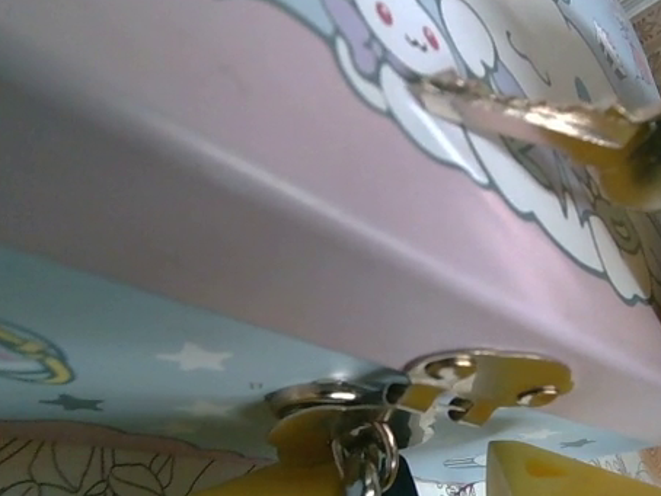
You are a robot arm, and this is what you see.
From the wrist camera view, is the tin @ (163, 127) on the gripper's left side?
Yes

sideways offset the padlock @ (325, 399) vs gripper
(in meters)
Left: 0.012 m

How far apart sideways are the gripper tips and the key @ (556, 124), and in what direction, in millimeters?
Right: 11 mm

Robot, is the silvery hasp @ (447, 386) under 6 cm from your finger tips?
Yes

